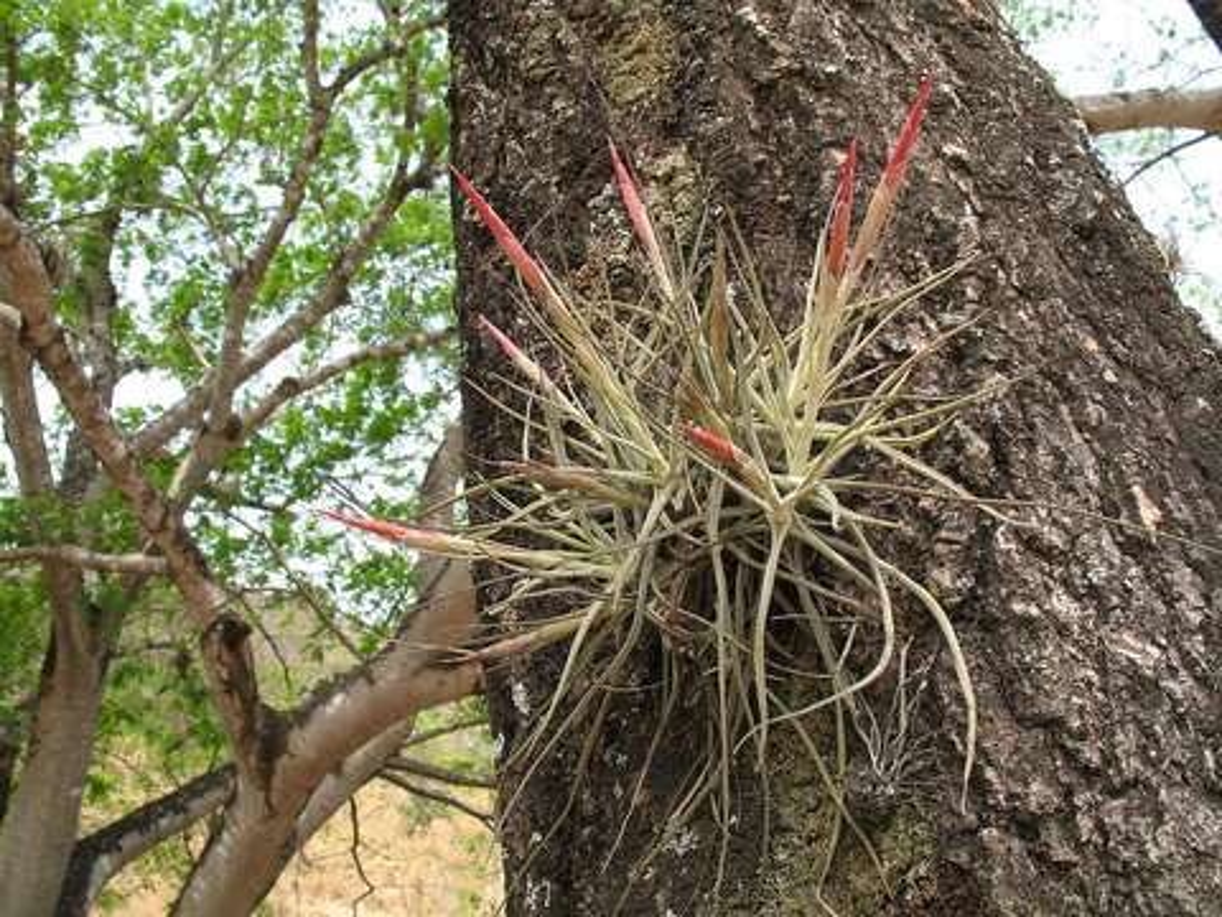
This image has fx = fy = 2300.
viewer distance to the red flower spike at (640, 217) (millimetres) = 1313
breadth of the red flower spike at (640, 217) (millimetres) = 10
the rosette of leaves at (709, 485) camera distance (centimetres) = 122
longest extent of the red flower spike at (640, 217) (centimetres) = 9
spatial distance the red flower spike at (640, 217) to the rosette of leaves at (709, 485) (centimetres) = 18
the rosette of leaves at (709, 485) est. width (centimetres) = 33
